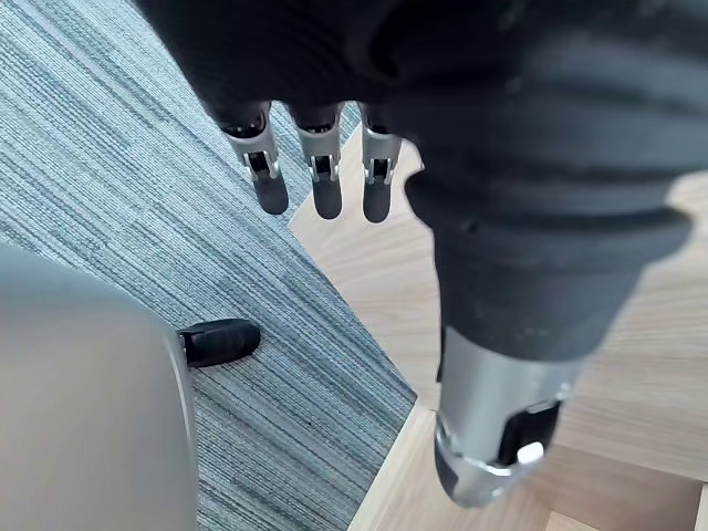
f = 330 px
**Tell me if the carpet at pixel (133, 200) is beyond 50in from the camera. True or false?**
false

